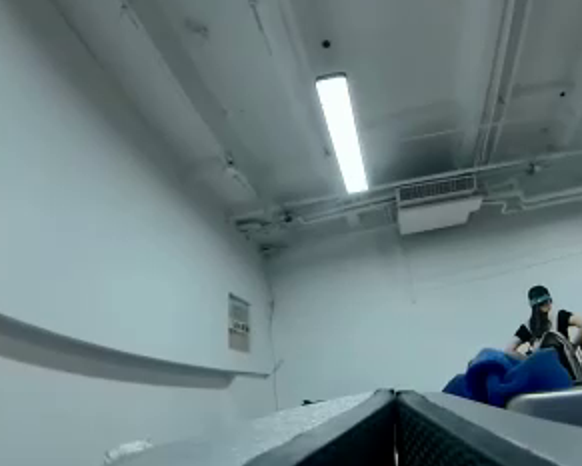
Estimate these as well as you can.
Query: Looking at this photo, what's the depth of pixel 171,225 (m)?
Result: Estimated at 2.45 m.
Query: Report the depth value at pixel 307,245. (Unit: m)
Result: The camera is 3.93 m from pixel 307,245.
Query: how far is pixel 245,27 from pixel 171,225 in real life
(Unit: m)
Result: The distance is about 1.53 m.
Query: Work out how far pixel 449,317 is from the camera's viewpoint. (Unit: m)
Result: Around 2.92 m.
